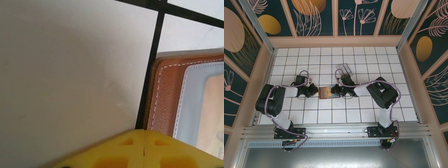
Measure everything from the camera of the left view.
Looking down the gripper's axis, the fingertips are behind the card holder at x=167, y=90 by 1 cm.
